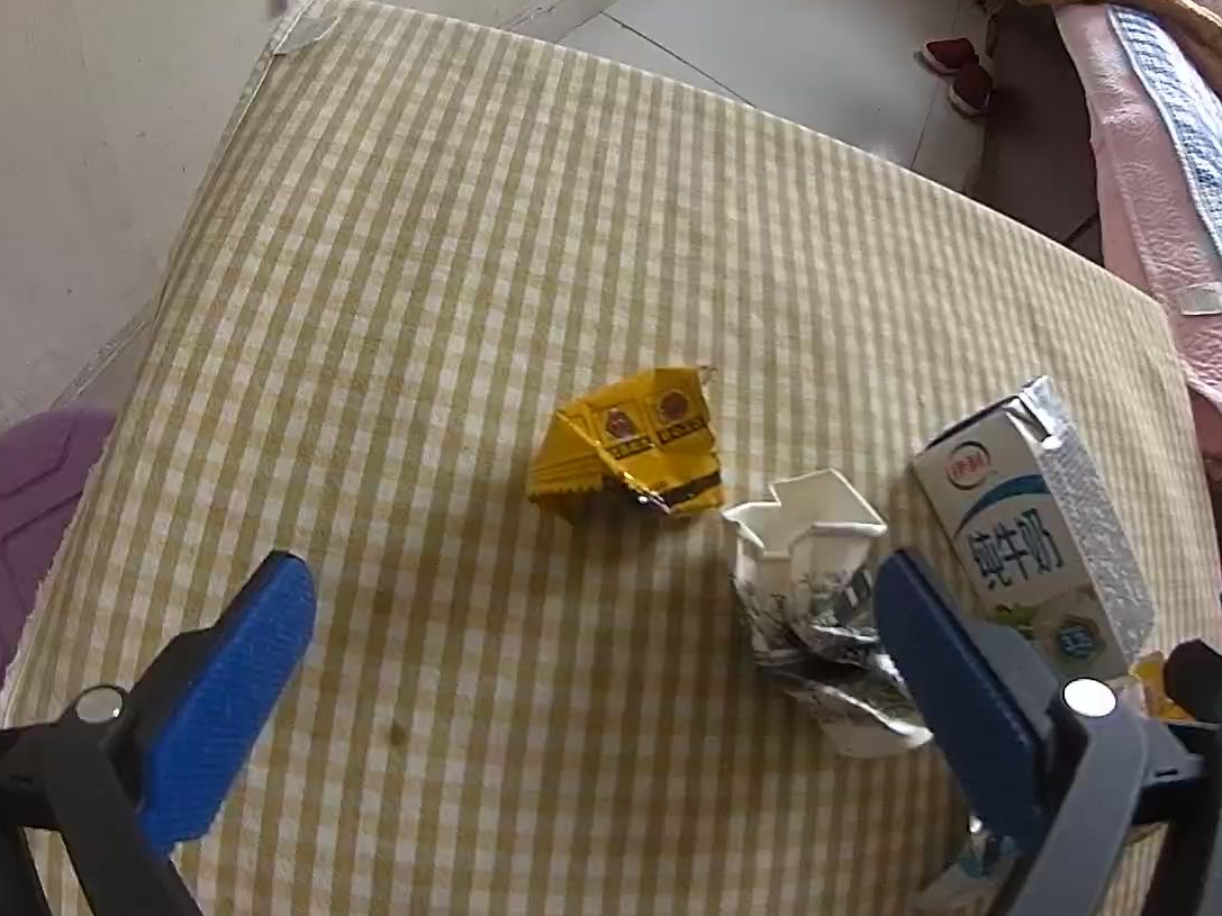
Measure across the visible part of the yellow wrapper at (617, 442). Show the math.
Real size ≈ 4.8 cm
Edge pixels: (540, 447), (714, 438)
Size in pixels = √((714 − 540)² + (447 − 438)²) = 174 px
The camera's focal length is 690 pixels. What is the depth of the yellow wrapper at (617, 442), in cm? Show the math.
Depth = focal length × real size / size in pixels = 690 × 4.8 / 174 = 19.0 cm
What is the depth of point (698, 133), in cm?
28.8
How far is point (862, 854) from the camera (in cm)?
16.8
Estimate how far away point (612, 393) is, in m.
0.188
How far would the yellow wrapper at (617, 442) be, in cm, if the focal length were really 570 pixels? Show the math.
Depth = focal length × real size / size in pixels = 570 × 4.8 / 174 = 15.7 cm
